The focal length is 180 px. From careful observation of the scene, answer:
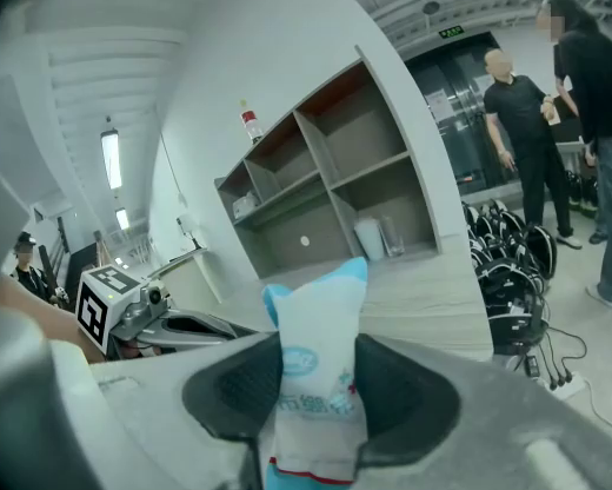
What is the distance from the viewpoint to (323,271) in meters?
0.692

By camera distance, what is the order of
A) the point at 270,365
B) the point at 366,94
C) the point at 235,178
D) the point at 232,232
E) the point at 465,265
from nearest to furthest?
the point at 270,365, the point at 465,265, the point at 366,94, the point at 235,178, the point at 232,232

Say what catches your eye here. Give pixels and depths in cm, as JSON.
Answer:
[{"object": "small blue-and-white packet", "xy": [318, 358], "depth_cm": 8.5}]

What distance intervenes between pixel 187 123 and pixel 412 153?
1576 millimetres

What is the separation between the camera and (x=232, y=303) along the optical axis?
790mm

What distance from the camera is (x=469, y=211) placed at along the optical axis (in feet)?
4.031

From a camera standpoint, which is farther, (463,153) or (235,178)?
(463,153)

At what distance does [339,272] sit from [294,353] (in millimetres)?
54

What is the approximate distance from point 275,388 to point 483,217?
1.790 meters

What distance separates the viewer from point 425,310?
0.861 feet

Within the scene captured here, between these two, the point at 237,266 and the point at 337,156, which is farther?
the point at 237,266

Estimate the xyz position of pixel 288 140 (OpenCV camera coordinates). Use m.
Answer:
(-0.076, -0.429, 0.671)

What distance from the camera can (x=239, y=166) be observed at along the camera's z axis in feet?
2.445

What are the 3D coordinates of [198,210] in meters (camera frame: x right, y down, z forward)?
(-0.956, -0.303, 1.448)

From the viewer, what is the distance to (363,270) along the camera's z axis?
0.106 meters

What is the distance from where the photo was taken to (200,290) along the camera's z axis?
3.913 feet

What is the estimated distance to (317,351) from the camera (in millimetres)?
87

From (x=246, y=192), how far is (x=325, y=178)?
567 millimetres
